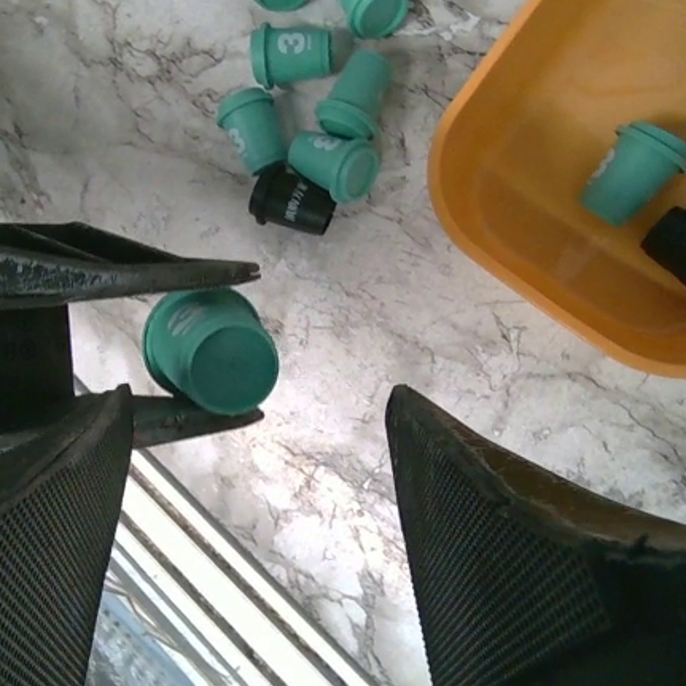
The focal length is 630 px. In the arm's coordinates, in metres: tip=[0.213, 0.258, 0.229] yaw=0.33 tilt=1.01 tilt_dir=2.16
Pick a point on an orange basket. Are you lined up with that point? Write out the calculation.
Orange basket: at (624, 37)
Spot straight below the gripper: (264, 405)
Gap right in the image: about 0.115 m
Gap up in the image: about 0.174 m
Image right, in the arm's axes = (cos(yaw), sin(yaw)) = (cos(0.33), sin(0.33)) = (0.946, 0.324)
Image up, in the arm's axes = (-sin(yaw), cos(yaw)) = (-0.324, 0.946)
Move = gap right * image right + gap up * image up = 0.115 * (0.946, 0.324) + 0.174 * (-0.324, 0.946) = (0.052, 0.202) m
Goal = tip + move = (0.213, 0.258) + (0.052, 0.202) = (0.265, 0.460) m
Length of the move = sqrt(0.052^2 + 0.202^2) = 0.209 m
Lined up (within 0.02 m)? 0.209 >= 0.02, so no
